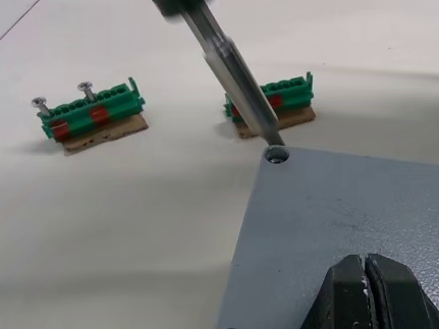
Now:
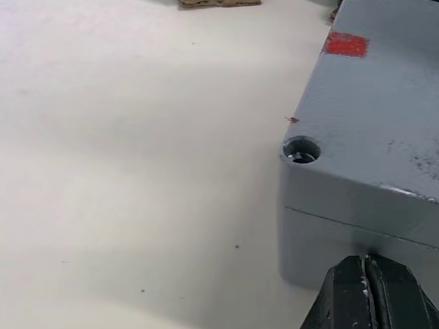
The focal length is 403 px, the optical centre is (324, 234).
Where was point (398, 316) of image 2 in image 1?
on the gripper
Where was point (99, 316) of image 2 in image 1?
out of view
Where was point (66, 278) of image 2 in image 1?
out of view
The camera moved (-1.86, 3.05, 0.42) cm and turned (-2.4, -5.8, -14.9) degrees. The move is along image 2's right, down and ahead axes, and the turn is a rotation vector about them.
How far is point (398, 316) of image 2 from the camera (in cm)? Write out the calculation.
In image 1: it moves with the camera, so can't triangulate
Depth ≈ 7.0 cm
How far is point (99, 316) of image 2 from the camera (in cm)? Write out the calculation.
In image 1: out of view, so can't triangulate
Depth ≈ 12.3 cm
